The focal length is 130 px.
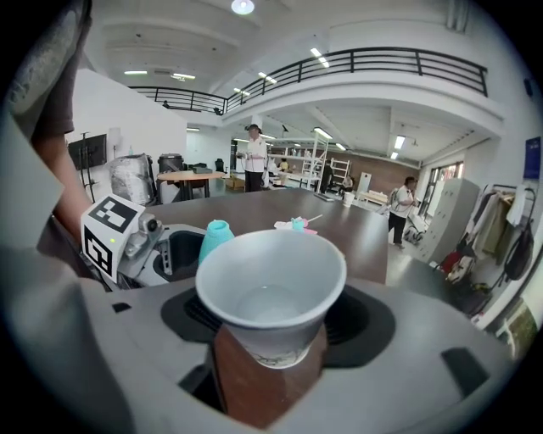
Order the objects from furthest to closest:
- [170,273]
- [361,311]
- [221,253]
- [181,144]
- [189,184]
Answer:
[181,144] → [189,184] → [170,273] → [221,253] → [361,311]

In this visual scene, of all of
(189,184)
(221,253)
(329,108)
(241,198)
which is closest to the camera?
(221,253)

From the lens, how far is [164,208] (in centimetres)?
47.5

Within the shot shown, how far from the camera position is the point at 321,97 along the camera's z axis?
192.2cm

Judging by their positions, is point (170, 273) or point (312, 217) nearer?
point (170, 273)

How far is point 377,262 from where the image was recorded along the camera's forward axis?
31.3cm

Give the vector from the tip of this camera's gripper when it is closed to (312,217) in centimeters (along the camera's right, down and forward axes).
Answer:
(18.9, -2.6, 47.1)

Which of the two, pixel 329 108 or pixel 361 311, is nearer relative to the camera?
pixel 361 311

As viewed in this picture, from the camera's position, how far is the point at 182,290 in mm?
63

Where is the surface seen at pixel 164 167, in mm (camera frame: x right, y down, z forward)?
(-2416, -978, 2222)

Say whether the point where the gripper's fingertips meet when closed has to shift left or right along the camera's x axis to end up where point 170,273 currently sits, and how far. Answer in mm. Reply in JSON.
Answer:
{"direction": "left", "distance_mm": 183}

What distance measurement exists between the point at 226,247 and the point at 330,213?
0.65 meters

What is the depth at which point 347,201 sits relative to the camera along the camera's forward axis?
0.81 meters

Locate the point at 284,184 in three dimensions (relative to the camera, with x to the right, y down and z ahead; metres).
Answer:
(0.325, -0.805, 3.696)

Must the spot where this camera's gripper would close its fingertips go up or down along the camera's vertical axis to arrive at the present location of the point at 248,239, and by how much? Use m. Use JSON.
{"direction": "up", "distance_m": 0.029}

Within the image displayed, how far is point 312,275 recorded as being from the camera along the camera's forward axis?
0.330 feet

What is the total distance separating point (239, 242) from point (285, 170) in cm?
345.2

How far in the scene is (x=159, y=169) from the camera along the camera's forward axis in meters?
2.28

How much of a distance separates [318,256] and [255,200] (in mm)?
628

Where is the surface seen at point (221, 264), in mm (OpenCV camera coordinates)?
(-42, 42, 94)

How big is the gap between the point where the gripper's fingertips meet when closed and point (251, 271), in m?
0.01

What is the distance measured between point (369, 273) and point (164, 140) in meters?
4.39

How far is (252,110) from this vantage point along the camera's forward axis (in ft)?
10.90

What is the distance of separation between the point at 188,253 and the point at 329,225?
0.51 m

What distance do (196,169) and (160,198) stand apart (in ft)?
3.24

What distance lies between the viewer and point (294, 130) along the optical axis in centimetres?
448.4
